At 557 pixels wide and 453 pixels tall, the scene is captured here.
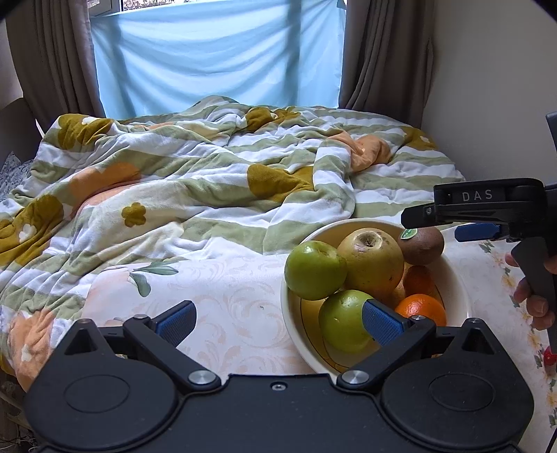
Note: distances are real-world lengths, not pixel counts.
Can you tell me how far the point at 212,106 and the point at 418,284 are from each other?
100.4 centimetres

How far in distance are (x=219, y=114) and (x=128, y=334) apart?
974 millimetres

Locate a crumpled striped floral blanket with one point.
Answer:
(209, 195)

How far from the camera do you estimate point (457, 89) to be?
2.474ft

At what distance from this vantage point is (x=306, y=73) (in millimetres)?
1115

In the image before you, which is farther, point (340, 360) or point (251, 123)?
point (251, 123)

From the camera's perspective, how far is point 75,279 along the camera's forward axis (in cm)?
44.8

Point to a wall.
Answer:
(494, 87)

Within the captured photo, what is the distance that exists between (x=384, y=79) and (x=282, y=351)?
4.264 feet

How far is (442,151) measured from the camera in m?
0.967

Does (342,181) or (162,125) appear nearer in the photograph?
(342,181)

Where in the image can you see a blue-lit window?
(216,55)

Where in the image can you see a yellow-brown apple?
(370, 259)

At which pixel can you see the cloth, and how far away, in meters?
(226, 289), 0.254 meters

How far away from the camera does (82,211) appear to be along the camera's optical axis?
1.779 ft

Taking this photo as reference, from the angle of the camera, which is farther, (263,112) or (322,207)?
(263,112)

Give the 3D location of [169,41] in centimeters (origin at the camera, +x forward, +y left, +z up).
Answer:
(87.3, 52.4, 96.2)

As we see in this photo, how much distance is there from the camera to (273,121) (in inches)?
34.57

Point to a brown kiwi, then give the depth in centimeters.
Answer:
(421, 245), 21.4 centimeters

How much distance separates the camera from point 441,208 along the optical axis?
14.2 cm

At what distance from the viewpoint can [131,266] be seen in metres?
0.282

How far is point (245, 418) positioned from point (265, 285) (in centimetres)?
21.1

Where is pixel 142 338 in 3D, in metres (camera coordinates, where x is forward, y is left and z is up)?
(0.077, 0.047, -0.033)
